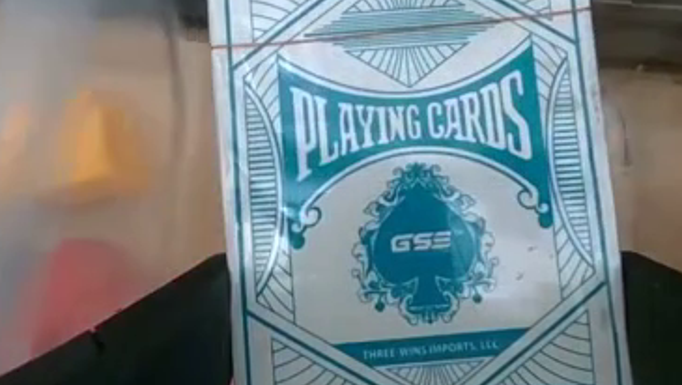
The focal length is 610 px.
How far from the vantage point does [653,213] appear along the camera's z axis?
23.2 centimetres

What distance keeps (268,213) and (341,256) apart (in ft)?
0.05

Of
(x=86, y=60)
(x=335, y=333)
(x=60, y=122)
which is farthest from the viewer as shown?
(x=86, y=60)

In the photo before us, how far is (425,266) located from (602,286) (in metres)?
0.03

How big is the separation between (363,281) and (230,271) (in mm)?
22

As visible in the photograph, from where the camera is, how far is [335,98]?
0.10 m

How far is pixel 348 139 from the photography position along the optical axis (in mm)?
101

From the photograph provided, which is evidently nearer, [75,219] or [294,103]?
[294,103]

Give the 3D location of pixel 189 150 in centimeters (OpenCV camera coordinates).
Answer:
(-6.2, -1.7, 24.8)

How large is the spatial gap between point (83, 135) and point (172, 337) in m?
0.18

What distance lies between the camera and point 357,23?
0.10 m

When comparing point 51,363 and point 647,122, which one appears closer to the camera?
point 51,363

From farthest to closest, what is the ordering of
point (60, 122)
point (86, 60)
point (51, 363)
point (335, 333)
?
point (86, 60) → point (60, 122) → point (335, 333) → point (51, 363)

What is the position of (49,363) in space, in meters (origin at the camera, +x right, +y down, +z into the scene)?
(-0.032, 0.019, 0.067)

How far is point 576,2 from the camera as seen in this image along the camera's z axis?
10.1 centimetres

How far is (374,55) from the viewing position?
102 mm

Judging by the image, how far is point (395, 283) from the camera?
99 millimetres

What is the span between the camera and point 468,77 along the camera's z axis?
10.1 centimetres

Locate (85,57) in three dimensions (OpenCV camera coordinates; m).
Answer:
(-0.109, -0.058, 0.258)

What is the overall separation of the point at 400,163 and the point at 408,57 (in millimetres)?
18

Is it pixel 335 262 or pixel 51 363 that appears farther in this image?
pixel 335 262

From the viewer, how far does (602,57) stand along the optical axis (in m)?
0.23

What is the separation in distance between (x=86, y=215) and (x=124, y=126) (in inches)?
1.55
